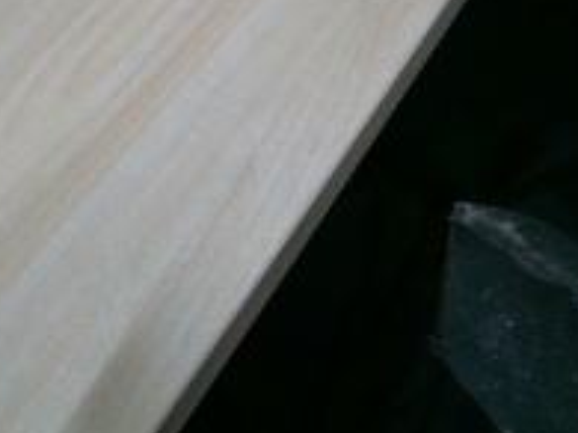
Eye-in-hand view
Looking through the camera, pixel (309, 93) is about 14.8 cm away.
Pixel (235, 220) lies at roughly 13.5 cm from the camera.
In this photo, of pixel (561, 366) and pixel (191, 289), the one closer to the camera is pixel (561, 366).
